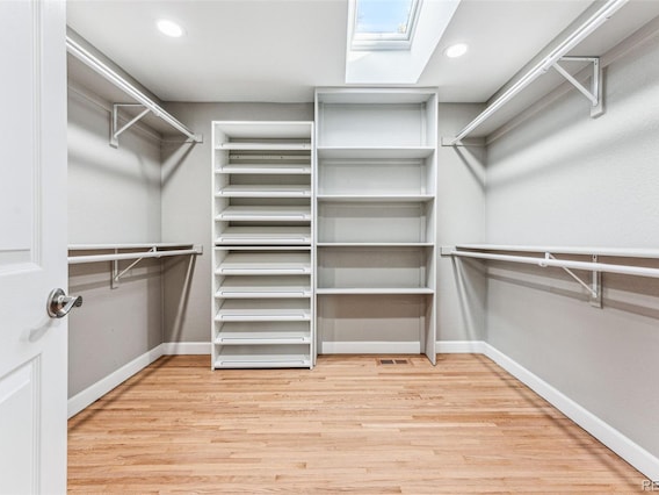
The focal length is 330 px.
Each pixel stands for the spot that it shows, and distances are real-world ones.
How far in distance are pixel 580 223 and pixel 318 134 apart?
6.39 feet

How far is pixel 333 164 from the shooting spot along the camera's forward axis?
282 centimetres

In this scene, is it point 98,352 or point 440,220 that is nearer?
point 98,352

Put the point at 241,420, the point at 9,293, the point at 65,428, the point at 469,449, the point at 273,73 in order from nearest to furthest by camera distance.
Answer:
the point at 9,293, the point at 65,428, the point at 469,449, the point at 241,420, the point at 273,73

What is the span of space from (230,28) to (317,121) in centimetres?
91

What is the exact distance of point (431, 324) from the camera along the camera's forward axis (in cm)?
262

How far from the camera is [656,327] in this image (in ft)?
4.27

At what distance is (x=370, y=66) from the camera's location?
8.04 ft

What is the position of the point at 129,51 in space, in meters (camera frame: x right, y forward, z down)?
(-1.23, 2.12, -1.20)

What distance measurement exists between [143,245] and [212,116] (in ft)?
4.19

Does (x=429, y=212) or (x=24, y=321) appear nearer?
(x=24, y=321)

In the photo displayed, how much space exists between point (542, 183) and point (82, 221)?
110 inches

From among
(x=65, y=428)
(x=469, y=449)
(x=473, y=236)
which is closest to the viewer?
(x=65, y=428)

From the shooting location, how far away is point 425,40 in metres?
2.11

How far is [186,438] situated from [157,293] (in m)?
1.43

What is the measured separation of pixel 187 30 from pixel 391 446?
242cm

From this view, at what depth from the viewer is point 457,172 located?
2.83m

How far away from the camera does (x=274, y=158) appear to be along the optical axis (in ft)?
9.15

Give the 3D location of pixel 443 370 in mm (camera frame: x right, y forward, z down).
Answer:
(867, 2477, 923)

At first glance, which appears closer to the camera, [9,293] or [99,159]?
[9,293]

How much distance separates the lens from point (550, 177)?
1963 mm

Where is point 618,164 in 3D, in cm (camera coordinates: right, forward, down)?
(134, 148, -38)

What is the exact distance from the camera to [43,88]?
75cm
